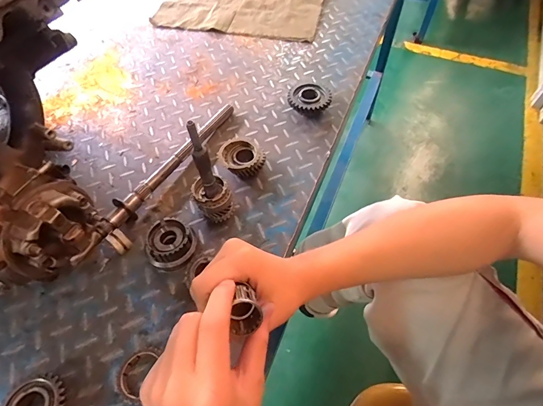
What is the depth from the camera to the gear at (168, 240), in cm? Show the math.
Opposite edges: (170, 217), (170, 270)
True size across the line of sight ≈ 7.3 cm
Size in pixels = 270 − 217 = 53 px
Focal length ≈ 340 px
Depth = focal length × true size ÷ size in pixels = 340 × 7.3 ÷ 53 = 46.8 cm
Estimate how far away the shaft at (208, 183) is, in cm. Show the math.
Opposite edges: (187, 121), (229, 217)
True size across the line of sight ≈ 14.0 cm
Size in pixels = √((229 − 187)² + (217 − 121)²) = 105 px
Depth = focal length × true size ÷ size in pixels = 340 × 14.0 ÷ 105 = 45.3 cm
